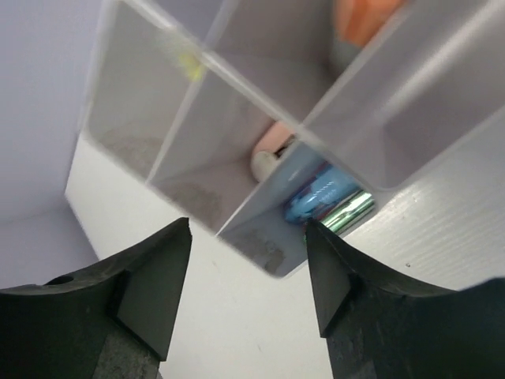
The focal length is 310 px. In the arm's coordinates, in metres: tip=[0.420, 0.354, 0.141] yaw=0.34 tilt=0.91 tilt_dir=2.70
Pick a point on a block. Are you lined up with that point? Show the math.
Block: pixel (322, 194)
Going straight down, the gripper lands at: (334, 191)
Gap right in the picture ≈ -0.010 m
Gap up in the picture ≈ -0.004 m
Picture right, in the arm's axes = (cos(yaw), sin(yaw)) = (cos(0.34), sin(0.34)) = (0.943, 0.333)
Picture up, in the arm's axes = (-sin(yaw), cos(yaw)) = (-0.333, 0.943)
Move = gap right × picture right + gap up × picture up = -0.010 × (0.943, 0.333) + (-0.004) × (-0.333, 0.943) = (-0.008, -0.007) m
New position = tip + move = (0.420, 0.354) + (-0.008, -0.007) = (0.412, 0.347) m
Length of the move = √((-0.008)² + (-0.007)²) = 0.011 m
Lined up (within 0.02 m)? 0.011 < 0.02, so yes
